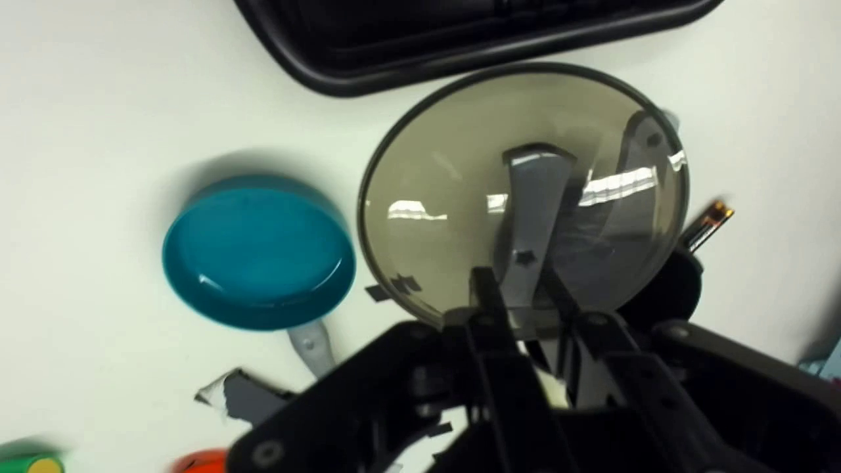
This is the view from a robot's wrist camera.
Input: Give the true size of the lid at [527, 168] along its longest axis. Use cm.
Output: Tip to tip, the lid at [527, 168] measures about 10.9 centimetres.
Input: What's the grasp width for the lid at [527, 168]? Use cm.
Output: The lid at [527, 168] is roughly 7.6 centimetres across.
Input: Tell me the distance from the camera to the lid at [527, 168]. Use cm.
Output: The z-distance from the camera to the lid at [527, 168] is 14.6 centimetres.
